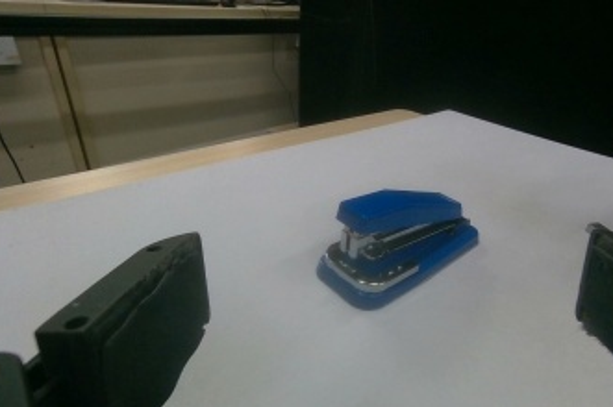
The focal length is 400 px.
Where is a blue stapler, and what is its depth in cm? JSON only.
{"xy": [408, 232], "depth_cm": 28.3}
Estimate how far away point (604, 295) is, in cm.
7.8
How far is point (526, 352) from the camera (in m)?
0.232
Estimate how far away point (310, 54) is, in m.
1.535
